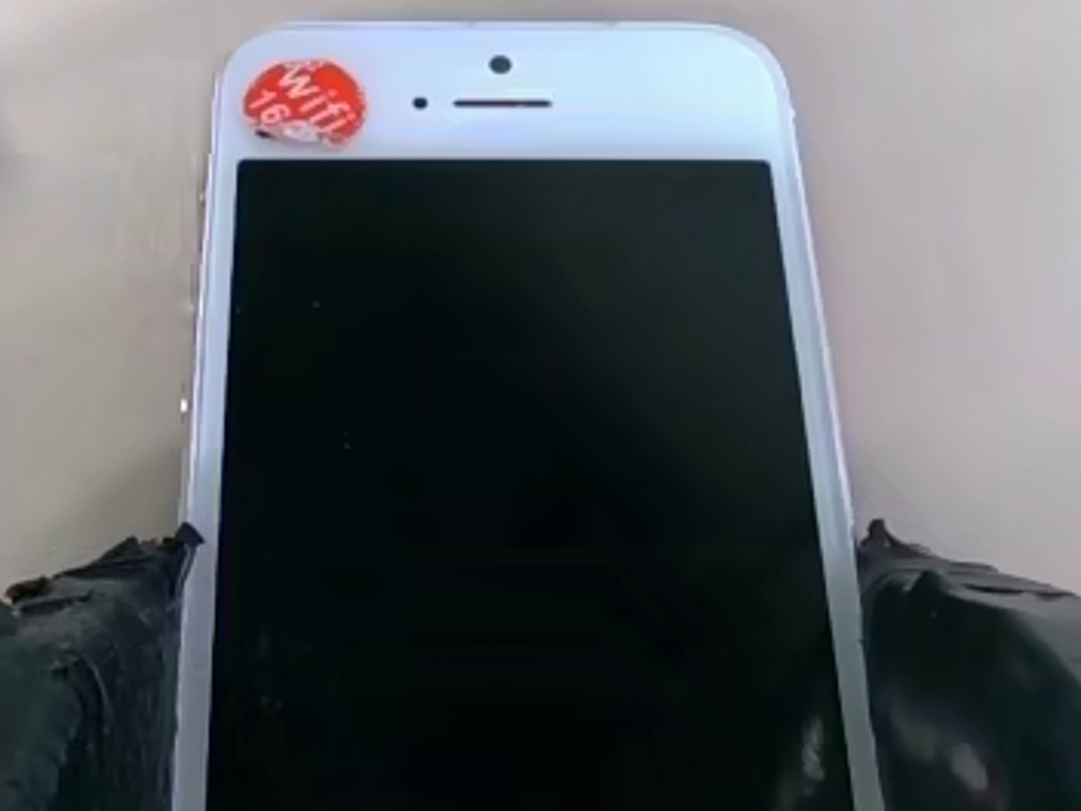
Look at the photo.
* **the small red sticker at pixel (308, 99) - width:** 12 mm
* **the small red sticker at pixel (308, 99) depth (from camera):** 122 mm
